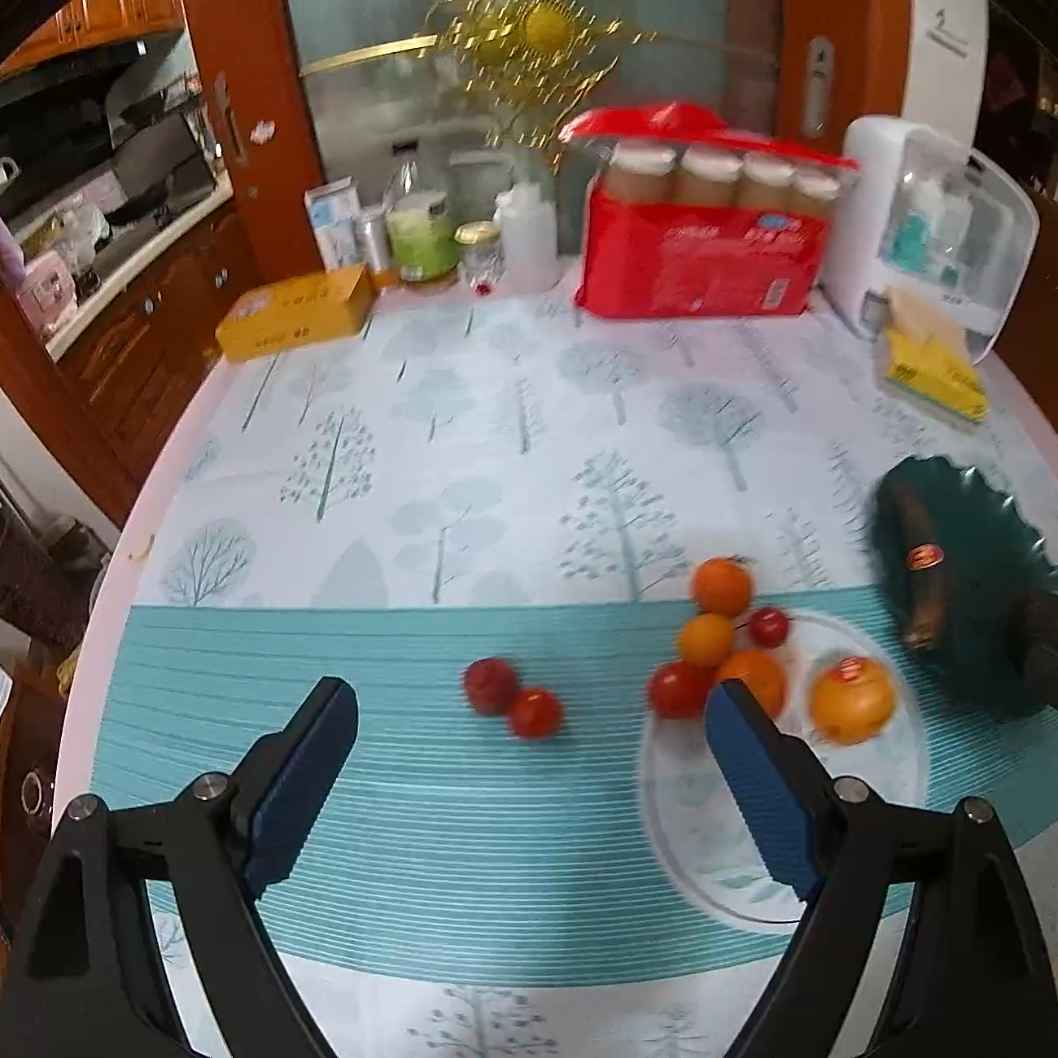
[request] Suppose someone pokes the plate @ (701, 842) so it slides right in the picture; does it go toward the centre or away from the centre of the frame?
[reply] Away from the centre
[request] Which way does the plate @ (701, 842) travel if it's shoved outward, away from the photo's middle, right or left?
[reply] Right
